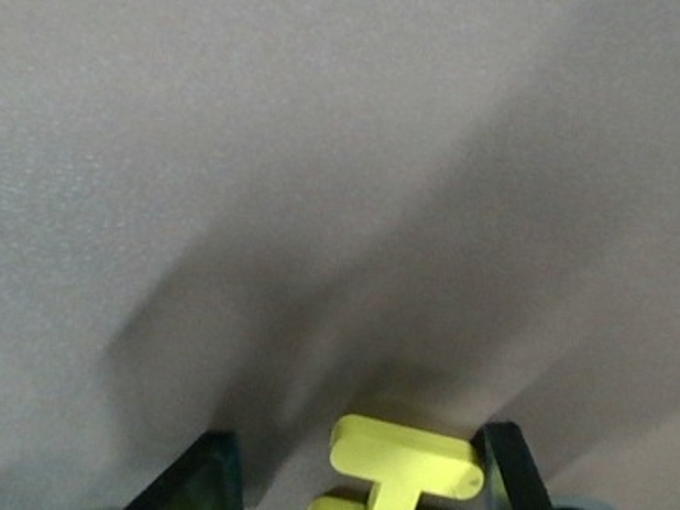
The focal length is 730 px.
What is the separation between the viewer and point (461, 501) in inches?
6.24

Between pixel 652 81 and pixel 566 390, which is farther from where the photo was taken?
pixel 566 390

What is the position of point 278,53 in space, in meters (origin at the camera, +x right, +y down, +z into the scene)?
(-0.011, -0.036, 0.129)

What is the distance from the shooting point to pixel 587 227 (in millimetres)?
137

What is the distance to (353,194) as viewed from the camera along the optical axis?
137 mm

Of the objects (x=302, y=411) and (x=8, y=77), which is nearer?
(x=8, y=77)

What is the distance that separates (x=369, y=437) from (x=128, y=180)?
0.067 metres

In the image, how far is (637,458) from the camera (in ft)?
0.505

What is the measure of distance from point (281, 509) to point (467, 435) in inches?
1.67

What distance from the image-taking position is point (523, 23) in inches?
4.91

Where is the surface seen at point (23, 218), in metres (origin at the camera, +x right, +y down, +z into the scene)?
(-0.059, -0.007, 0.141)

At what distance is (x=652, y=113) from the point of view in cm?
12.9

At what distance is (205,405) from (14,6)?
0.273ft

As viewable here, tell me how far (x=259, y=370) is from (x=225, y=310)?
0.047 feet

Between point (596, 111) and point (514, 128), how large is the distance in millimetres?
16

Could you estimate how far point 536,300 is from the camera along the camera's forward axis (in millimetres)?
143

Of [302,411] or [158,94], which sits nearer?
[158,94]

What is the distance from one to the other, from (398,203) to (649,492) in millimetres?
85

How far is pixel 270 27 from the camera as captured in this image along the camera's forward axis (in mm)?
127

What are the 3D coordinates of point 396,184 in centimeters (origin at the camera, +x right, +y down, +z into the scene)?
(1.1, -1.3, 13.6)

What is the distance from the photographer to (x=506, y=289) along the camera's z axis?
0.142 m
